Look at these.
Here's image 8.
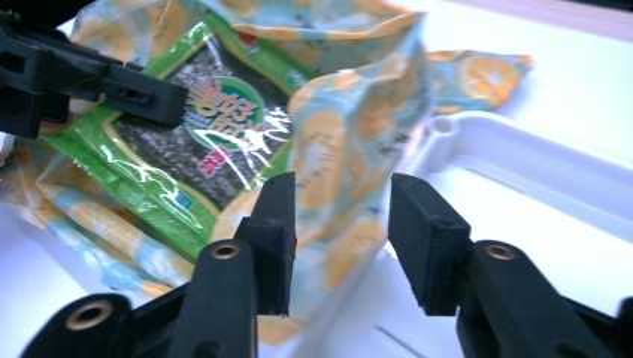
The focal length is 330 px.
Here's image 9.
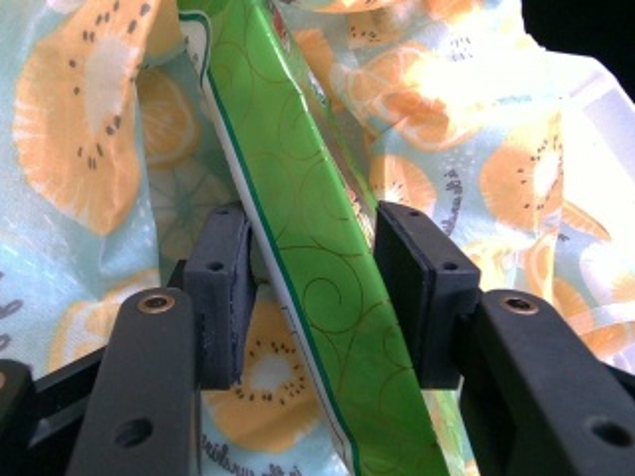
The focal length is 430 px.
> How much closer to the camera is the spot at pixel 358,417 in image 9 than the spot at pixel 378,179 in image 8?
8.8 cm
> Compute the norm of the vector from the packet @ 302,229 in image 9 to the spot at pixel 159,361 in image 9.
Roughly 4.3 cm
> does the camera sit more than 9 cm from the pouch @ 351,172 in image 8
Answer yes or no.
Yes
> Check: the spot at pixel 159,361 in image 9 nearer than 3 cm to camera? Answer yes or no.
No
